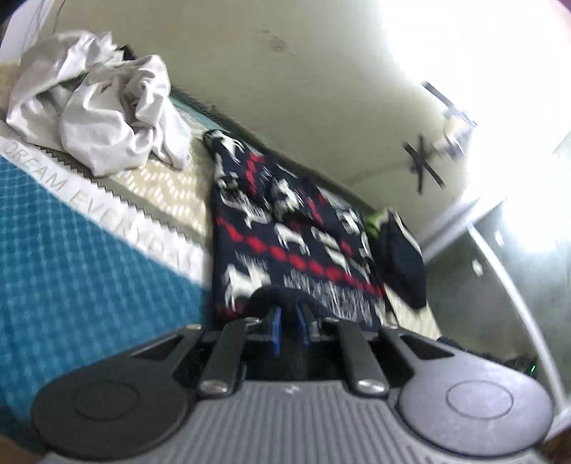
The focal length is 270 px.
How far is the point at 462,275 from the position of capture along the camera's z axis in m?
0.718

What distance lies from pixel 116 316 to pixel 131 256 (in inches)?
2.24

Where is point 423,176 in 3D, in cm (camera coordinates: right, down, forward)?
(39.6, -20.4, 70.8)

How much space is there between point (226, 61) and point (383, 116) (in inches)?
15.12

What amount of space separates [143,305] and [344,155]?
1.920 feet

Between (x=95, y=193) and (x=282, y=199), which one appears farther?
(x=282, y=199)

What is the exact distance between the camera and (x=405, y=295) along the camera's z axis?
53.2 centimetres

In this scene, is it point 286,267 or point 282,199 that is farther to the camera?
point 282,199

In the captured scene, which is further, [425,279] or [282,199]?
[425,279]

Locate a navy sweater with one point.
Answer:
[286, 228]

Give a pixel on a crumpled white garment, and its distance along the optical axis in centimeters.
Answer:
(96, 107), 18.2 centimeters

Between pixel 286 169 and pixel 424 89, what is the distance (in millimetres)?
410

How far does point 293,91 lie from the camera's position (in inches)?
19.82

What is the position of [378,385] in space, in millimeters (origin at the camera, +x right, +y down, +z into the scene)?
(23, 37, 61)

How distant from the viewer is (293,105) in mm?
527

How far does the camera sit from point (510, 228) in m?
0.621

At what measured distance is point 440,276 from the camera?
2.571ft

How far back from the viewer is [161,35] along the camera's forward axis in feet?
1.180

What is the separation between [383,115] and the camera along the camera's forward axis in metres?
0.565
